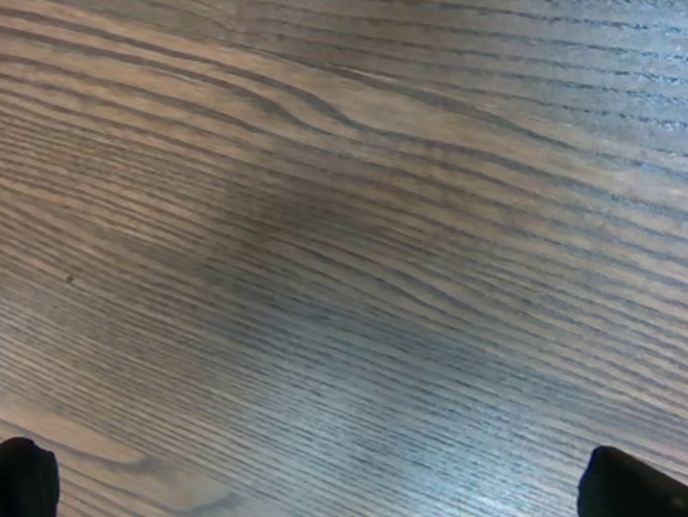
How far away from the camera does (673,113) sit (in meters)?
0.151

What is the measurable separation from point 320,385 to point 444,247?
0.066m

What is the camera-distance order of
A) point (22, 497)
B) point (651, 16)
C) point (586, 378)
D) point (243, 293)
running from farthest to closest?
point (243, 293)
point (586, 378)
point (651, 16)
point (22, 497)

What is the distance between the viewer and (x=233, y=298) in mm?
194

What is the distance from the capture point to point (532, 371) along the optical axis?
17.6 centimetres

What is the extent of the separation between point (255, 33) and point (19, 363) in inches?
6.63

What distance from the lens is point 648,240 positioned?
159mm

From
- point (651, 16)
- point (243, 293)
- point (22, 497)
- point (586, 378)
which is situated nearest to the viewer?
point (22, 497)

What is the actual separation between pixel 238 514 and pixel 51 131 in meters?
0.164

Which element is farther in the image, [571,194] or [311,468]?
[311,468]

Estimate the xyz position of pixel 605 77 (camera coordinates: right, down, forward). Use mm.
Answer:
(70, -48, 152)

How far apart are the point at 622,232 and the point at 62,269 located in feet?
0.640

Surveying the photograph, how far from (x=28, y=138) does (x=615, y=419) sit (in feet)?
0.733

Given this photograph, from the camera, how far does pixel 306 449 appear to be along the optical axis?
0.664ft

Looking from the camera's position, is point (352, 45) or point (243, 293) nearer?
point (352, 45)

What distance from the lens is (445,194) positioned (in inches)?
6.65

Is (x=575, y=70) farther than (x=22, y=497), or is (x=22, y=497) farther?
(x=575, y=70)

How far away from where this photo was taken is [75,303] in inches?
8.31

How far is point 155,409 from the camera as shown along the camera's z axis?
0.215 m

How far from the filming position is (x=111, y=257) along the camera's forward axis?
0.202m

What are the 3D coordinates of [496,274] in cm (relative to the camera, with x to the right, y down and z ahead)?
(4.6, 0.5, 17.1)

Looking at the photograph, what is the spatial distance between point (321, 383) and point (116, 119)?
0.383 ft

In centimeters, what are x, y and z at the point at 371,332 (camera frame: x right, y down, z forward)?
(0.9, 2.5, 18.5)
